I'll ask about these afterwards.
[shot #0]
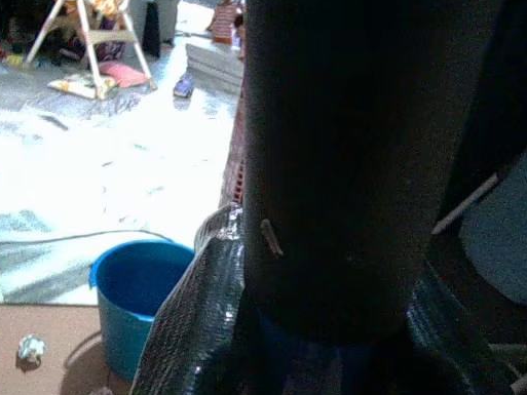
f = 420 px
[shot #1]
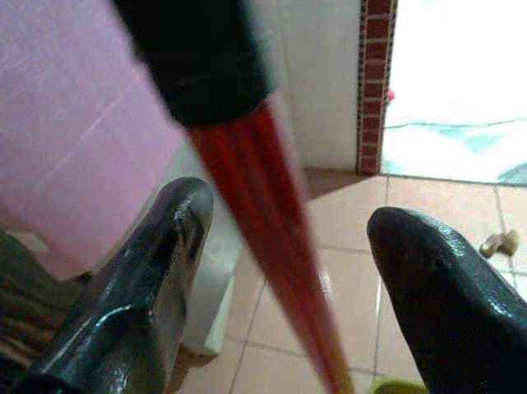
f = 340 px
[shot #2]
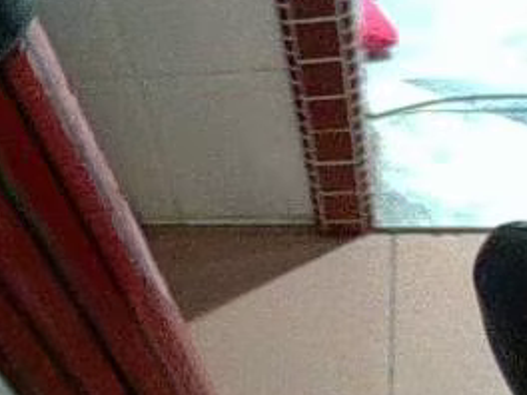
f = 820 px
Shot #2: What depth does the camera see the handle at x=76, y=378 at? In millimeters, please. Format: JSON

{"answer_mm": 71}

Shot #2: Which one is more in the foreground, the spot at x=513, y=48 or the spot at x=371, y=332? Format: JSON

{"answer": "spot at x=371, y=332"}

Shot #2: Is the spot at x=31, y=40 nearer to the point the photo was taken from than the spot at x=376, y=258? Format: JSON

{"answer": true}

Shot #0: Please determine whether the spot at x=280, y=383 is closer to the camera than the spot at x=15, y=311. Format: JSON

{"answer": true}

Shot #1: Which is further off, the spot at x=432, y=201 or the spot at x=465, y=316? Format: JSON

{"answer": "spot at x=432, y=201"}

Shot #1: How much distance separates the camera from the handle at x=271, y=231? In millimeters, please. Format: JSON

{"answer_mm": 79}

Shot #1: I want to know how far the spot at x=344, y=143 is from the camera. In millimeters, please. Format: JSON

{"answer_mm": 985}

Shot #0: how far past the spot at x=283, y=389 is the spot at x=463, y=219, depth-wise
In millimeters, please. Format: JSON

{"answer_mm": 936}

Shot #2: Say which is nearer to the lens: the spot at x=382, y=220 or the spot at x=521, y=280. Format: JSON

{"answer": "spot at x=521, y=280"}

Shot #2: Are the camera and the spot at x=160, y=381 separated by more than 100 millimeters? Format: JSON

{"answer": false}

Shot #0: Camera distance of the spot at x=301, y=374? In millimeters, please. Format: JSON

{"answer_mm": 61}

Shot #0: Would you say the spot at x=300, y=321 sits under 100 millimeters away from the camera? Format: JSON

{"answer": true}

